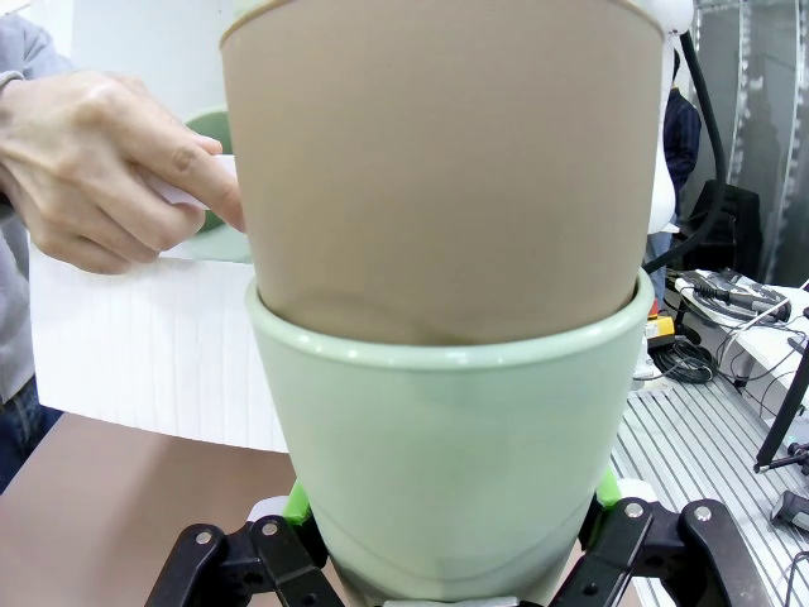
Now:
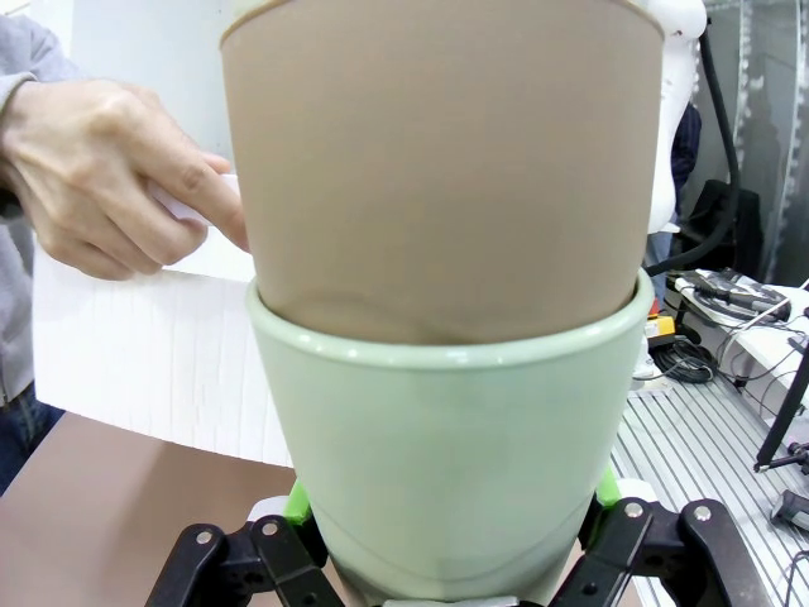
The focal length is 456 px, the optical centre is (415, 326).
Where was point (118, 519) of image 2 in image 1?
[116, 519]
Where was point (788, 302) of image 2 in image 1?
[787, 303]
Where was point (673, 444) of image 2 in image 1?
[672, 444]
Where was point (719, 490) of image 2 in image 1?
[719, 490]
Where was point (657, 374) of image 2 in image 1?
[657, 375]
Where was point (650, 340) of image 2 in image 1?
[650, 341]
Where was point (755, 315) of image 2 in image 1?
[754, 315]
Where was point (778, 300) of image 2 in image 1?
[777, 300]
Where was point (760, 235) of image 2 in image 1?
[759, 236]
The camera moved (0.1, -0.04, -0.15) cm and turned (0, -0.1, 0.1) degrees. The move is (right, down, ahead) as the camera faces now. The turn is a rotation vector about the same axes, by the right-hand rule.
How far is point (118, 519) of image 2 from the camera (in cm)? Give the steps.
Same point in image 1: (116, 519)
Lens distortion: too large to triangulate
Depth by eye ≈ 32.7 cm
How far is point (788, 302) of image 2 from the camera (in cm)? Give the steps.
Same point in image 1: (787, 303)
Lens distortion: too large to triangulate
Depth by eye ≈ 84.1 cm
